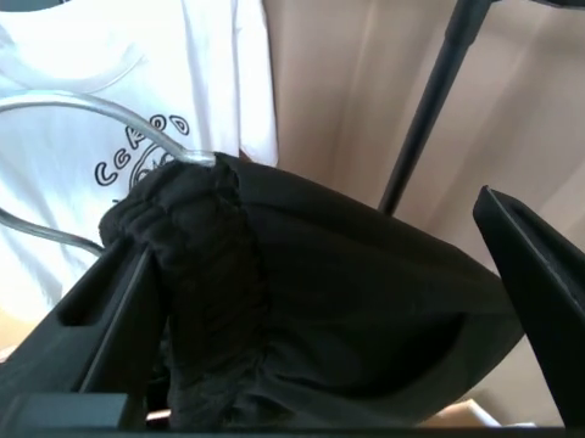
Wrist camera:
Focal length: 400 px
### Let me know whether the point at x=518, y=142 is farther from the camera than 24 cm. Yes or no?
yes

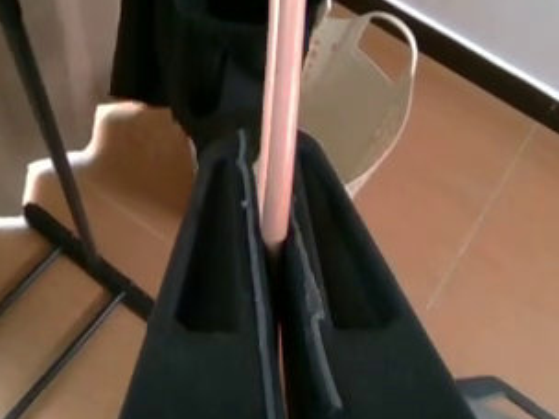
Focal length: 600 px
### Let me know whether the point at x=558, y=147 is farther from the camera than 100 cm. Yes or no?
yes

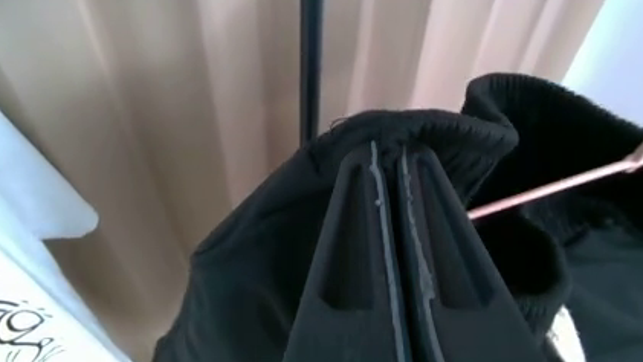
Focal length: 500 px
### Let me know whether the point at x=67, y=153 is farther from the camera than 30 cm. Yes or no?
yes

